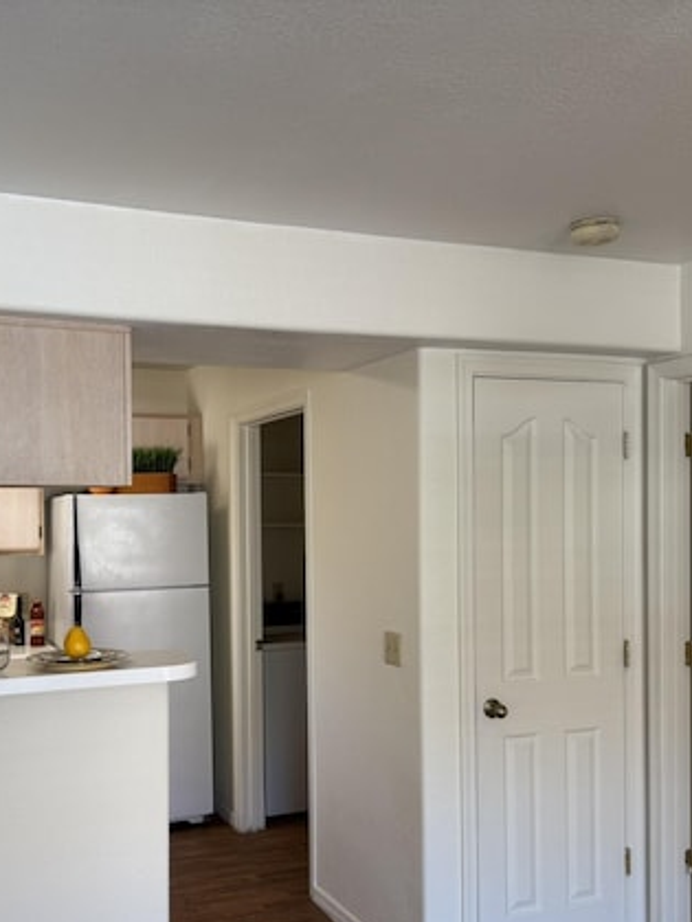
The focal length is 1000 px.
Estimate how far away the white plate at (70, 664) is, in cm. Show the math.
Edges: (28, 660), (123, 660)
Physical size ≈ 25.0 cm
Apparent size = 123 - 28 = 95 px
Distance = focal length × physical size / apparent size = 1000 × 25.0 / 95 = 263.2 cm
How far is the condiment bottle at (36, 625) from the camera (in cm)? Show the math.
Edges: (36, 599), (38, 647)
Physical size ≈ 23.9 cm
Apparent size = √((38 - 36)² + (647 - 599)²) = 48 px
Distance = focal length × physical size / apparent size = 1000 × 23.9 / 48 = 497.9 cm
